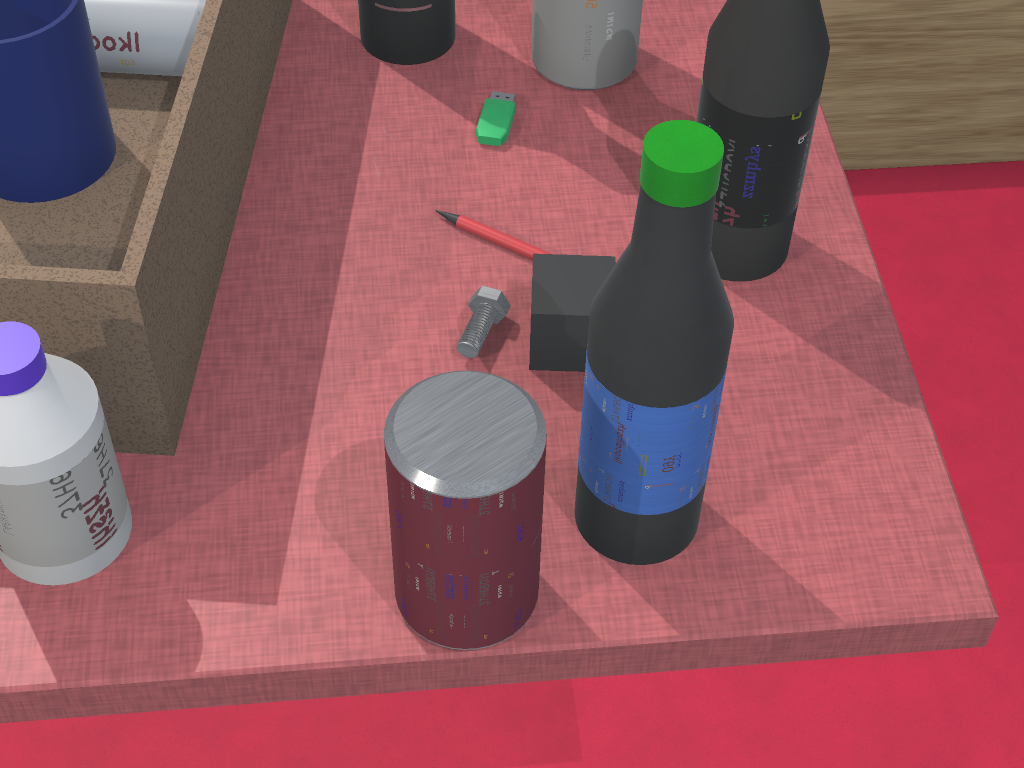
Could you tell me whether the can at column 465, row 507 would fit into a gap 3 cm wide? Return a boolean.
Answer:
false
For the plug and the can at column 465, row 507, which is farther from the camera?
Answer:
the plug
